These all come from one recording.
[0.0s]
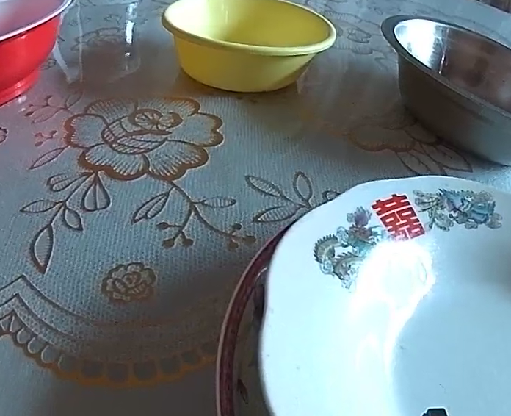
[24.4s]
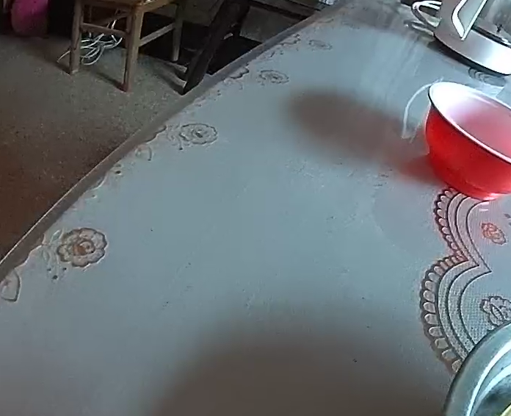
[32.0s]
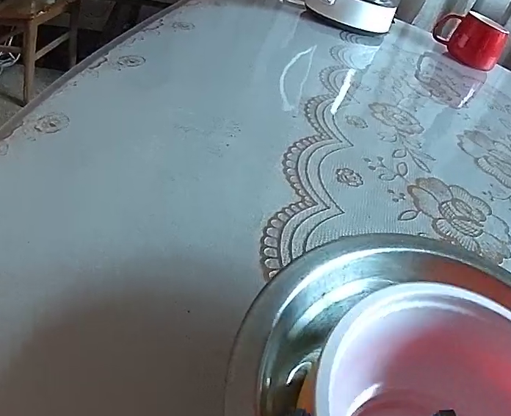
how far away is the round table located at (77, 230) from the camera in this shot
22.9 centimetres or so.
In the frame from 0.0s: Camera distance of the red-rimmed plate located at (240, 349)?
Depth: 12.4 centimetres.
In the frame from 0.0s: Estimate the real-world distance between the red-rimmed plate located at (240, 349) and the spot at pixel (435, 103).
I'd say 21.4 centimetres.
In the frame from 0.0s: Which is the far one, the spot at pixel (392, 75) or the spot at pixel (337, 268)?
I think the spot at pixel (392, 75).
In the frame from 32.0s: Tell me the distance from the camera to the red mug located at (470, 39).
Its depth is about 66.1 centimetres.
